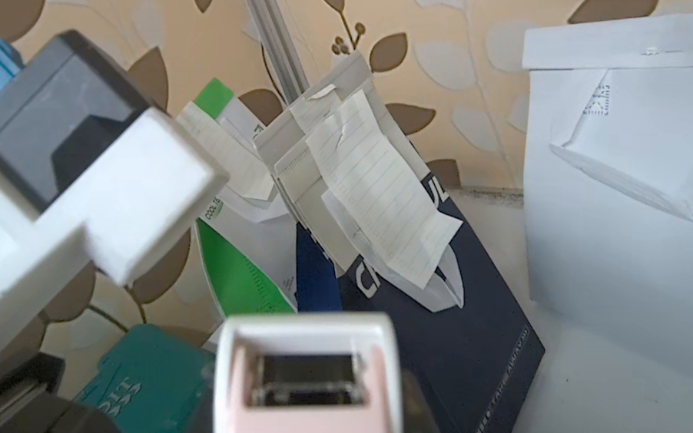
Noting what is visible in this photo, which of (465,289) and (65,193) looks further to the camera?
(465,289)

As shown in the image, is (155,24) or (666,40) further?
(155,24)

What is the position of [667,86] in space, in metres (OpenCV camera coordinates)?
(0.239, -0.094, 0.401)

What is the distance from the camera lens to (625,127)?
1.409ft

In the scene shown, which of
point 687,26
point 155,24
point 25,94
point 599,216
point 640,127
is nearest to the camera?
point 25,94

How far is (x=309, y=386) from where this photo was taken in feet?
0.26

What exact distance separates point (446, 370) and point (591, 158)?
20.2 cm

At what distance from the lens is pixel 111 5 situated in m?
0.61

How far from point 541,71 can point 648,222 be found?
146 mm

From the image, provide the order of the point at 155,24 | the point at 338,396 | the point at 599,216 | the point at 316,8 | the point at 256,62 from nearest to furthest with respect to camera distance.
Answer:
the point at 338,396, the point at 599,216, the point at 155,24, the point at 316,8, the point at 256,62

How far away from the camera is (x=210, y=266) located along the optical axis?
562 mm

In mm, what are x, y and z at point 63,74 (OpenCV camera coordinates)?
(-66, -31, 111)

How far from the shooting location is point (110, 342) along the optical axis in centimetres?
66.4

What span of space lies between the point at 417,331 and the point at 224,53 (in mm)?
512

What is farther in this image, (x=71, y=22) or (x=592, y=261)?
(x=71, y=22)

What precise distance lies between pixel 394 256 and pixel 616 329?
0.690ft

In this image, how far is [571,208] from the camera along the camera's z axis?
0.48 metres

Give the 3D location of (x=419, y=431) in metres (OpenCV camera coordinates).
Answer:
(0.010, 0.027, 0.079)

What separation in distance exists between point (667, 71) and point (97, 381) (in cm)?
64.3

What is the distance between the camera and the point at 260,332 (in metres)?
0.08

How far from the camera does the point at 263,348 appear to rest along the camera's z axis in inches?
3.09

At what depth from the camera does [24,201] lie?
0.367 feet

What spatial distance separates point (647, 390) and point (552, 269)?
4.30 inches
